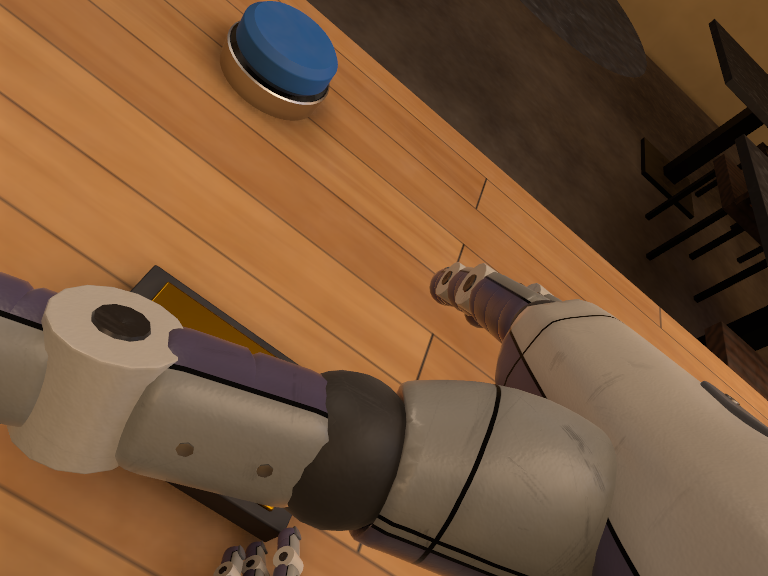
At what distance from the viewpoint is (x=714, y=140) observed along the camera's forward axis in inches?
134.84

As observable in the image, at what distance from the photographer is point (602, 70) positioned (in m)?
4.102

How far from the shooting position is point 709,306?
3.108 m

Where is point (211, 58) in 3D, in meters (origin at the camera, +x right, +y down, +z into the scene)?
(-0.186, -0.248, 0.637)

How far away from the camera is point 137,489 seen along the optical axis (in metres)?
0.385

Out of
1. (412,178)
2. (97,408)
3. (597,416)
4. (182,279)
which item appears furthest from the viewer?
(412,178)

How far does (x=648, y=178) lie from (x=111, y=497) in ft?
12.075

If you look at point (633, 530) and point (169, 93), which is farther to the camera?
point (169, 93)

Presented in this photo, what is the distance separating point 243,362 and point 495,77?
10.412 ft

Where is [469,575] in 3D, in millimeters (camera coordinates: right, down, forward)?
(12, 40, 82)

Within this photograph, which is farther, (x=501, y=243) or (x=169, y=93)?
(x=501, y=243)

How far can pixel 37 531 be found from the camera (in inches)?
13.54

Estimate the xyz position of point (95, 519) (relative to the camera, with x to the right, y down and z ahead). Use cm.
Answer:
(-17.8, 14.3, 36.3)

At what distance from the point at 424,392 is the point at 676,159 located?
4.061 m

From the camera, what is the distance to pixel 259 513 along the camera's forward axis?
1.286 feet

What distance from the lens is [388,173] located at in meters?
0.716

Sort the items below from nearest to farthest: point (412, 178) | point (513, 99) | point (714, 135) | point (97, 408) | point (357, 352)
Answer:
1. point (97, 408)
2. point (357, 352)
3. point (412, 178)
4. point (513, 99)
5. point (714, 135)

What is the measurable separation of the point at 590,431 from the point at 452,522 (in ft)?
0.087

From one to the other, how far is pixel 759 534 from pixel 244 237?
0.508 metres

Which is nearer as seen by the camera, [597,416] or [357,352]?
[597,416]

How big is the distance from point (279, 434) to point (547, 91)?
3555 millimetres

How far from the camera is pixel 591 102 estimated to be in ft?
11.953

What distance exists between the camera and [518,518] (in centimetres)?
7.9
